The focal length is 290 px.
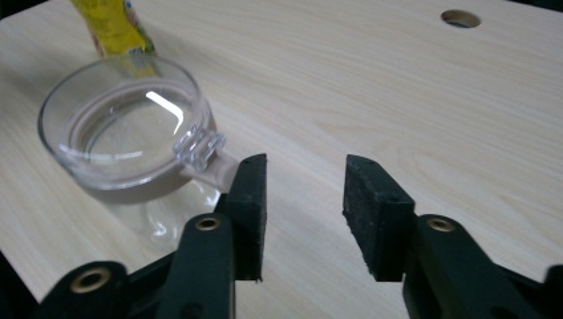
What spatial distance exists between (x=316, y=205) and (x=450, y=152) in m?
0.13

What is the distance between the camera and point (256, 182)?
8.4 cm

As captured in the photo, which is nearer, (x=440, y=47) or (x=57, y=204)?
(x=57, y=204)

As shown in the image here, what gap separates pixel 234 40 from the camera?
1.216 ft

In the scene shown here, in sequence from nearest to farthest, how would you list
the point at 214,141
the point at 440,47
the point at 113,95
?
the point at 214,141 → the point at 113,95 → the point at 440,47

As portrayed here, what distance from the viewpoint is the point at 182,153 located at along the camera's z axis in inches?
5.40

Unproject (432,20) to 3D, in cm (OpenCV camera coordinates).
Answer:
(20.4, -18.7, 38.6)

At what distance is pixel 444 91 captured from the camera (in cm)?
30.1

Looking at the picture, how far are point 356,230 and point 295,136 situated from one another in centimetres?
18.3

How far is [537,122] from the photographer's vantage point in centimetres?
27.1

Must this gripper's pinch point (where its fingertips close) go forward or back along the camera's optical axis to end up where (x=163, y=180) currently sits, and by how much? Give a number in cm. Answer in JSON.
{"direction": "forward", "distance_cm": 2.2}

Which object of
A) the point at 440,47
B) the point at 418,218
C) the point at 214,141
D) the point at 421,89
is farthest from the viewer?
the point at 440,47

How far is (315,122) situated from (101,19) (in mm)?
215

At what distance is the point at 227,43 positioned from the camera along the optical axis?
0.37 meters

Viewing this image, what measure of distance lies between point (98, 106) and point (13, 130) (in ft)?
0.69

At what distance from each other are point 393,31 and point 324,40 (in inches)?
3.66

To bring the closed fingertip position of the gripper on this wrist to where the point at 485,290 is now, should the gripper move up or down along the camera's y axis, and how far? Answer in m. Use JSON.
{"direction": "down", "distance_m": 0.017}

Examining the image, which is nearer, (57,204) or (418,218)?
(418,218)

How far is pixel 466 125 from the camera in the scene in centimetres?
27.1

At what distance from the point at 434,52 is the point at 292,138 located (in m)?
0.22

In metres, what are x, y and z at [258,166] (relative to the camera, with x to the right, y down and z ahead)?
(-0.007, 0.003, 0.096)

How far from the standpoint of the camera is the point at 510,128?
0.27 metres

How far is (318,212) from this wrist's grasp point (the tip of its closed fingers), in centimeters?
11.8

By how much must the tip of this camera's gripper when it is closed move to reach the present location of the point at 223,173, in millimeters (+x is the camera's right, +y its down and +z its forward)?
(-36, 0, 26)

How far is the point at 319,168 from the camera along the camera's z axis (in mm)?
248

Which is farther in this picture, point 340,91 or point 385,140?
point 340,91

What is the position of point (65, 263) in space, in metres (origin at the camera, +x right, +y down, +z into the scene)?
(-0.154, 0.075, 0.205)
